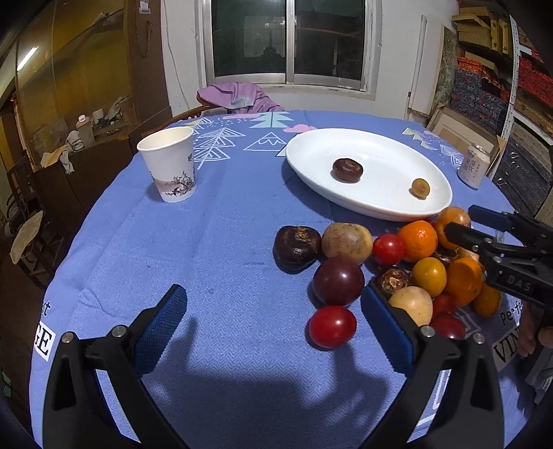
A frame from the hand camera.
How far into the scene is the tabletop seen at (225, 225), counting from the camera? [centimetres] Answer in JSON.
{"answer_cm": 22.6}
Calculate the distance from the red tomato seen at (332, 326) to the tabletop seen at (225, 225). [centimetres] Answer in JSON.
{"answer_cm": 15.2}
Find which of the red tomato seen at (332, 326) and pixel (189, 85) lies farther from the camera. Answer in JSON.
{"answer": "pixel (189, 85)"}
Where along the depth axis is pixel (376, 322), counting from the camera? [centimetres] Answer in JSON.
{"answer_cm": 8.6}
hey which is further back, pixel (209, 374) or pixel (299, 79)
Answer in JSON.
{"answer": "pixel (299, 79)"}
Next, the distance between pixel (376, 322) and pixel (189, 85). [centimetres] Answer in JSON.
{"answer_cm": 149.1}
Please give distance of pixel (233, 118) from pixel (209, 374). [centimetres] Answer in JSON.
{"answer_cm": 54.4}
